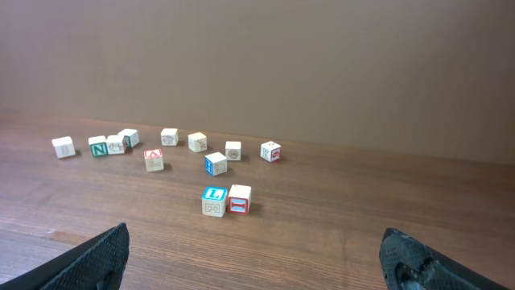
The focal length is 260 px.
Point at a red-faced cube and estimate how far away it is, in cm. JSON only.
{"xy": [238, 205], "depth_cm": 38.0}
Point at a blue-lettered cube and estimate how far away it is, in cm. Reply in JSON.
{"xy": [215, 159], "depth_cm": 47.0}
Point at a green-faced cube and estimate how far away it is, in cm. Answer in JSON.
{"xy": [129, 133], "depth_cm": 55.6}
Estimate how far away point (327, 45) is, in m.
0.529
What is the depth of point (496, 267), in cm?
32.0
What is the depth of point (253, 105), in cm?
61.1
